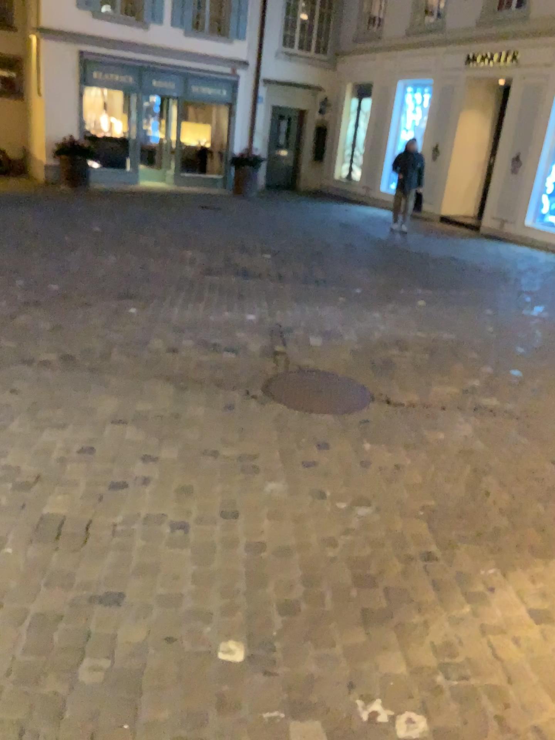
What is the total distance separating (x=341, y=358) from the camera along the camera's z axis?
4.57m

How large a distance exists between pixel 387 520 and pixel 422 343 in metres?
2.44

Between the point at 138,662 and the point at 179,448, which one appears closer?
the point at 138,662

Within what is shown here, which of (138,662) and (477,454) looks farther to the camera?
(477,454)

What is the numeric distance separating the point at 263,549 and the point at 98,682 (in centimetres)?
82

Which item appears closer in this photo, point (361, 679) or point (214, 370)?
point (361, 679)

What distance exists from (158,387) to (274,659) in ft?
7.21

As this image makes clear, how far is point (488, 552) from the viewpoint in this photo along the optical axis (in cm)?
256

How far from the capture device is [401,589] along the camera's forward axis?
7.50 ft

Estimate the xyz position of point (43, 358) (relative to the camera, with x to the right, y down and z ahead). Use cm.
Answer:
(-154, -2, 410)

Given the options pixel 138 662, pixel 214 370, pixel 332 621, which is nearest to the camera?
pixel 138 662

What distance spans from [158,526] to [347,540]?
0.76 m

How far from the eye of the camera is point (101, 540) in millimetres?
2365

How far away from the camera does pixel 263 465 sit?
305cm

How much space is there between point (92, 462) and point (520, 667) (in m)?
1.95

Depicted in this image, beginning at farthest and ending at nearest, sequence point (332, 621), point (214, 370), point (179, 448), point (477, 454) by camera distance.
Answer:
point (214, 370) → point (477, 454) → point (179, 448) → point (332, 621)

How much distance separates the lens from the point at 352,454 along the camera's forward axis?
10.8 feet

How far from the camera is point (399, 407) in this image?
395cm

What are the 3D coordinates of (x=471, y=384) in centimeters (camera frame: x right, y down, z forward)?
(138, 16, 439)

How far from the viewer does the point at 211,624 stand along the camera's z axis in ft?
6.61

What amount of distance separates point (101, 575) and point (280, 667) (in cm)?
72

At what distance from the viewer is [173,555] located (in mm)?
2322

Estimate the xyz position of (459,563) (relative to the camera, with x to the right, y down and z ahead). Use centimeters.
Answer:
(73, 80, 247)
